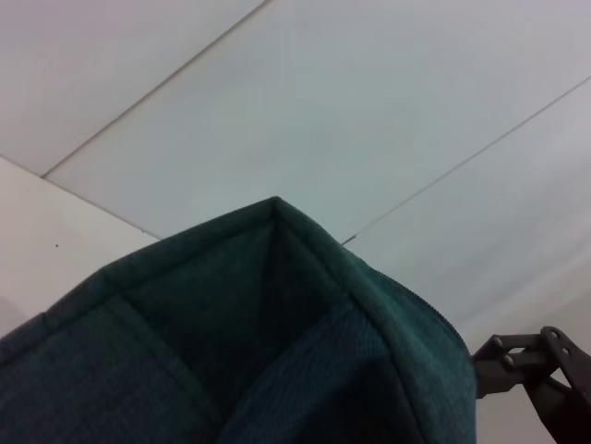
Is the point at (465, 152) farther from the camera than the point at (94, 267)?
Yes.
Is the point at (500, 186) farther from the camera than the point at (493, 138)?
Yes.
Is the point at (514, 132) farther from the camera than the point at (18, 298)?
Yes.
